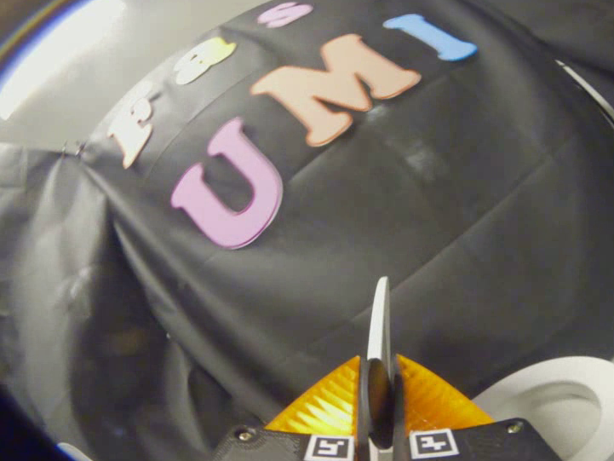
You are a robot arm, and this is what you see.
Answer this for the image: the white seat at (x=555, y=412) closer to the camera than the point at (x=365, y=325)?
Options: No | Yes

Yes

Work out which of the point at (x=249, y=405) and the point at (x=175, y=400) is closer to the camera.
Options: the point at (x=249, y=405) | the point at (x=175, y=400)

the point at (x=175, y=400)

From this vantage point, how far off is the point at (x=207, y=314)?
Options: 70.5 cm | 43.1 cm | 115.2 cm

70.5 cm

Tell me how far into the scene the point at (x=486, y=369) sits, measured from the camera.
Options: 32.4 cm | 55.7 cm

55.7 cm

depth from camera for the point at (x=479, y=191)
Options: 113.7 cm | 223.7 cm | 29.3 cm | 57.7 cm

57.7 cm

